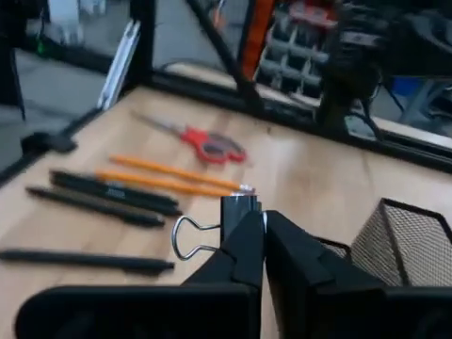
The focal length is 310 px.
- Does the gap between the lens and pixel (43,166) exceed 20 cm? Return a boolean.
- true
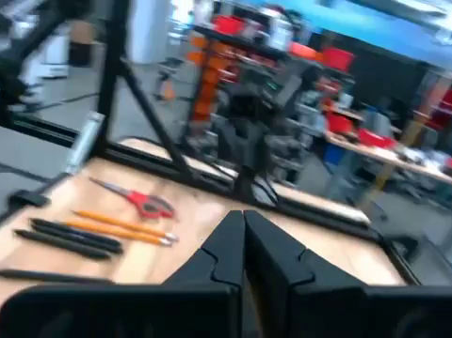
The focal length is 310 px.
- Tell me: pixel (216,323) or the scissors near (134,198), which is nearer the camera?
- pixel (216,323)
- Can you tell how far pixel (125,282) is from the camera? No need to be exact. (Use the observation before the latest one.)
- 25 cm
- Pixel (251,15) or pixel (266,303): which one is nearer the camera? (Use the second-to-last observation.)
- pixel (266,303)
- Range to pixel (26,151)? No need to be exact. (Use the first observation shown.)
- 36 cm
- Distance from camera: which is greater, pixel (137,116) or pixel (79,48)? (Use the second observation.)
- pixel (79,48)
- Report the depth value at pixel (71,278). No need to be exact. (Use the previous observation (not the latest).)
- 24 cm
